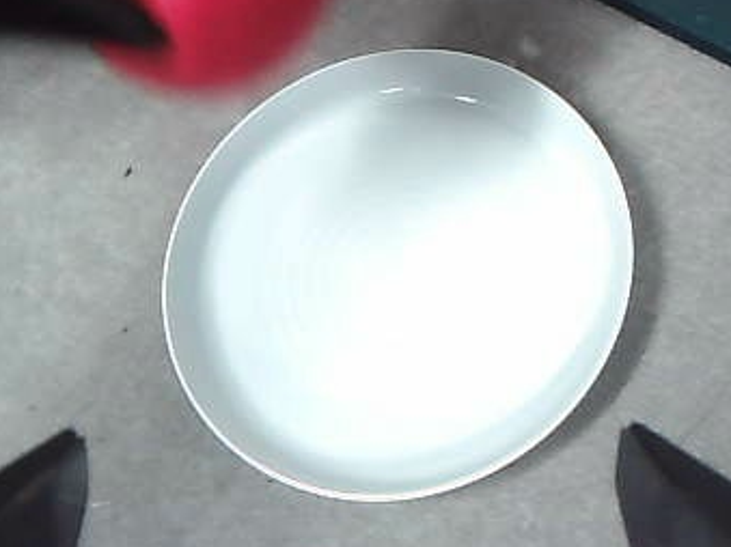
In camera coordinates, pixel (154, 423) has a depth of 40 centimetres.
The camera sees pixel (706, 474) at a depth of 11 centimetres.
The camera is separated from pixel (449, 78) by 40 centimetres.
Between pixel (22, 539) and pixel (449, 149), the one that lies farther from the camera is pixel (449, 149).
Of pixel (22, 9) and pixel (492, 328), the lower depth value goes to pixel (22, 9).
